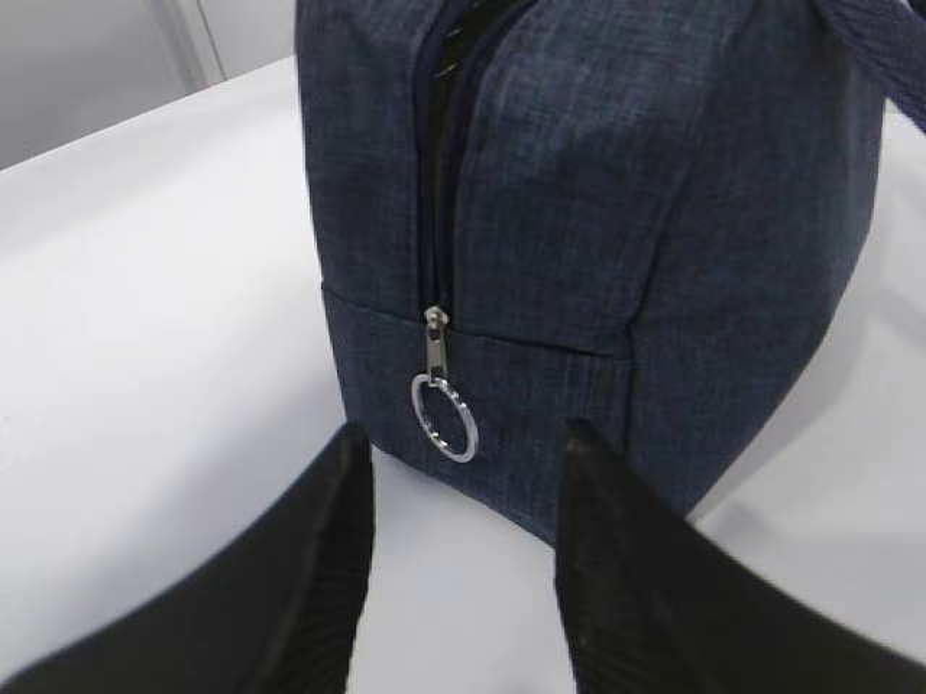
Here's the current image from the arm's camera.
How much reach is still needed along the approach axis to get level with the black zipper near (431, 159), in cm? 8 cm
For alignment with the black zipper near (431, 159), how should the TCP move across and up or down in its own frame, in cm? left 1 cm / up 4 cm
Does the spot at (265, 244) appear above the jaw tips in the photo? yes
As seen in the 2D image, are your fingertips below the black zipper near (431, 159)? yes
